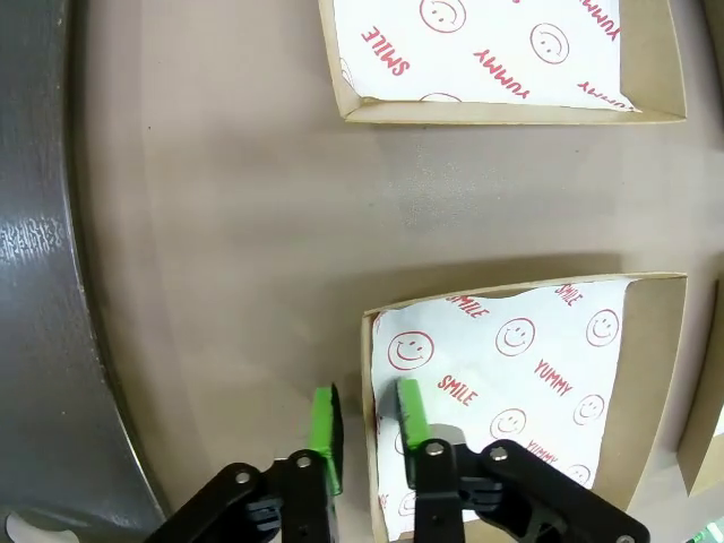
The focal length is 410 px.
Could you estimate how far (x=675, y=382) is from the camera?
17.7 centimetres

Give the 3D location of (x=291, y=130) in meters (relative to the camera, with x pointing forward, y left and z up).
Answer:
(0.140, 0.025, 0.053)

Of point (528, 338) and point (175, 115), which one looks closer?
point (175, 115)

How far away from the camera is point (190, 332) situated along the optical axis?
6.20 inches

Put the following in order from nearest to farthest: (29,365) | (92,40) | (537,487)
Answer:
(537,487) → (92,40) → (29,365)

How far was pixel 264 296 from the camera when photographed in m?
0.155

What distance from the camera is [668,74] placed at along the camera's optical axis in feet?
0.373

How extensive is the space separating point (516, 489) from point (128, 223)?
16.1 centimetres

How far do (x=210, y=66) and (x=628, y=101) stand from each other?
0.560ft

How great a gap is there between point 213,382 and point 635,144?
21.1cm

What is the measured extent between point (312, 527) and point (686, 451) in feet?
0.779

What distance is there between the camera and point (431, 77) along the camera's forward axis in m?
0.135

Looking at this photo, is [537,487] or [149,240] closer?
[537,487]

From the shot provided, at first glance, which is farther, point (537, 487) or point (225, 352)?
point (225, 352)

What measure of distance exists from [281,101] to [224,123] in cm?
2.3

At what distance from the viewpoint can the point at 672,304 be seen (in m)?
0.138

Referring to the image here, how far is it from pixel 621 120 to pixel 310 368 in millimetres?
159

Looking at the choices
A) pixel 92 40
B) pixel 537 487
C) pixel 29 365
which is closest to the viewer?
pixel 537 487

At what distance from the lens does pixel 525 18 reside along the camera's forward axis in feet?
0.423

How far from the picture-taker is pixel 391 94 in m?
0.135

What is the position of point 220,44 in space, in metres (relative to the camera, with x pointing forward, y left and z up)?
(0.130, 0.053, 0.087)

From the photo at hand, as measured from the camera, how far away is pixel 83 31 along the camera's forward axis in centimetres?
12.2

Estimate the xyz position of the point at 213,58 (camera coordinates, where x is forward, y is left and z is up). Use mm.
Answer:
(131, 55, 82)
